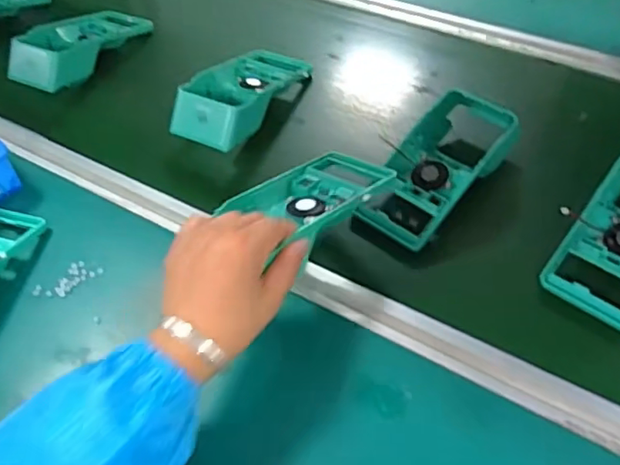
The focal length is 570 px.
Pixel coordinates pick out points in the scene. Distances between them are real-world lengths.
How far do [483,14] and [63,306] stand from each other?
0.654m

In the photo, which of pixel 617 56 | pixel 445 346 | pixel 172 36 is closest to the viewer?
pixel 445 346

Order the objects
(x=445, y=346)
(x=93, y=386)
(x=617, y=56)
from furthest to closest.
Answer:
(x=617, y=56), (x=445, y=346), (x=93, y=386)

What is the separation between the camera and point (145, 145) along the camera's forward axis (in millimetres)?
631

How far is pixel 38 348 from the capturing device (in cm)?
47.1

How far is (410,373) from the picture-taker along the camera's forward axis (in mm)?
441

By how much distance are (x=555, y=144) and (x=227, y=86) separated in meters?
0.364

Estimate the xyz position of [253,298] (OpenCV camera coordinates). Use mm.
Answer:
(-37, 43, 372)

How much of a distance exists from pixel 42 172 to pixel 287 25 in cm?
39.1

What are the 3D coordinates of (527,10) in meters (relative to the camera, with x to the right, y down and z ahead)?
(0.294, -0.300, 0.780)

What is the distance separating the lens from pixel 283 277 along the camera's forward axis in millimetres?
395

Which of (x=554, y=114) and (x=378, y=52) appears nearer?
(x=554, y=114)

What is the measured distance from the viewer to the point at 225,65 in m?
0.678

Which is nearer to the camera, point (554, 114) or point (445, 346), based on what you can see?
point (445, 346)

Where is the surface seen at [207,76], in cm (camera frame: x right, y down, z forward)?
(-11.8, -18.0, 65.7)

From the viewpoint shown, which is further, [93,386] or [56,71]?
[56,71]

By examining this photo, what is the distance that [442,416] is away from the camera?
41.9 cm

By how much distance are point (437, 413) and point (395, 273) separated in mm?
142

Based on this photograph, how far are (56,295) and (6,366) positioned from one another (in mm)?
71

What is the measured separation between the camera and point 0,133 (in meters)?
0.612

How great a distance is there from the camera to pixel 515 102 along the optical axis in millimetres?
669

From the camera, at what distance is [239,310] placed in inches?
14.35
